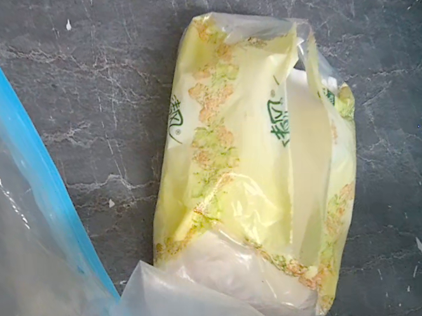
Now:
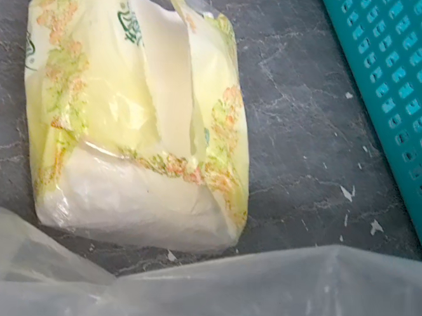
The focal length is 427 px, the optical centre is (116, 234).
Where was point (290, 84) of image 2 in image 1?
[388, 128]
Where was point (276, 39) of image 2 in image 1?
[383, 76]
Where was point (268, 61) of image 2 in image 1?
[372, 101]
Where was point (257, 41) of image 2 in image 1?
[365, 78]
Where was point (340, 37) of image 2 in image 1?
out of view
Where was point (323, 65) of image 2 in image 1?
[420, 107]
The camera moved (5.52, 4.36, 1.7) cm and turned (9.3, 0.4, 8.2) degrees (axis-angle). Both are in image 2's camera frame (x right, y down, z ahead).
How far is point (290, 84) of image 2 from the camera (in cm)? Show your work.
Match in image 1: (388, 128)
Lens distortion: small, but non-square pixels can throw off triangulation
Depth by eye ≈ 26.1 cm
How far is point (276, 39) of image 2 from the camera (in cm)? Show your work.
Match in image 1: (383, 76)
Lens distortion: small, but non-square pixels can throw off triangulation
Depth by eye ≈ 27.2 cm
